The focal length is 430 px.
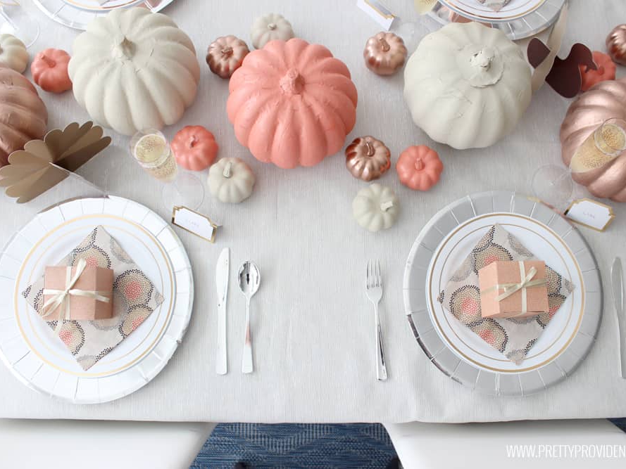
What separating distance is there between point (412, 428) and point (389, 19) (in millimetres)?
1003

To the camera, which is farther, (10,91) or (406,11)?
(406,11)

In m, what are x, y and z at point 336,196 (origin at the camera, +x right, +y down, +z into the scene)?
(0.06, -0.09, 0.99)

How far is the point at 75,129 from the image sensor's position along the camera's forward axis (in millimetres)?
902

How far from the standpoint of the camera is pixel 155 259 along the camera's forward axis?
94 centimetres

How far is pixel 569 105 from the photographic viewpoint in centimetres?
102

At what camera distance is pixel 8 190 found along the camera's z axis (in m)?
0.87

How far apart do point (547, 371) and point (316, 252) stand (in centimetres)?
54

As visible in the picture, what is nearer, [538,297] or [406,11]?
[538,297]

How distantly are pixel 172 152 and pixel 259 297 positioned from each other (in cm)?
36

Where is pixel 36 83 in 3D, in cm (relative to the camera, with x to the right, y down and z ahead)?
(-66, -36, 105)

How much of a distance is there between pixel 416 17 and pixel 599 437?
42.5 inches

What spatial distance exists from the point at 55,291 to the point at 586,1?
143 centimetres

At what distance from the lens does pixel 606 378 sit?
885 millimetres

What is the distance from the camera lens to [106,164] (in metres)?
1.02

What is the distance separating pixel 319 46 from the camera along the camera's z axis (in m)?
0.90

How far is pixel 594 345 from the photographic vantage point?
2.94ft

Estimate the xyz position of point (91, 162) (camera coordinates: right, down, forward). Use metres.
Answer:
(-0.52, -0.17, 1.02)

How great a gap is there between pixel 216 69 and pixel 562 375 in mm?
1030

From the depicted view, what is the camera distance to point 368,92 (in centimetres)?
106

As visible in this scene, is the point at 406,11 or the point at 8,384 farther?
the point at 406,11
